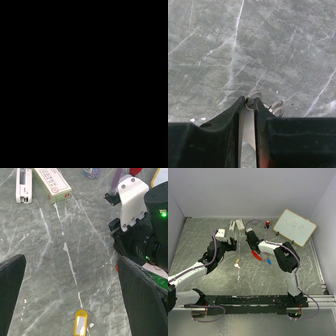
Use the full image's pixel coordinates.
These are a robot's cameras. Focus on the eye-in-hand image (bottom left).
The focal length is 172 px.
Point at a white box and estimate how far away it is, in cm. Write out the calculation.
Pixel: (51, 181)
Edges: (42, 187), (61, 173)
Span in the image = sqrt((61 - 42)^2 + (187 - 173)^2) = 24 px
Actual span: about 6.2 cm
Depth = focal length * actual span / span in the image = 172 * 6.2 / 24 = 44.4 cm
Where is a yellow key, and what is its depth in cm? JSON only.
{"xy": [80, 324], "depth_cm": 30.7}
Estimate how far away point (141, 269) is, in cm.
10.6
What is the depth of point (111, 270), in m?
0.376
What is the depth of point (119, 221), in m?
0.287
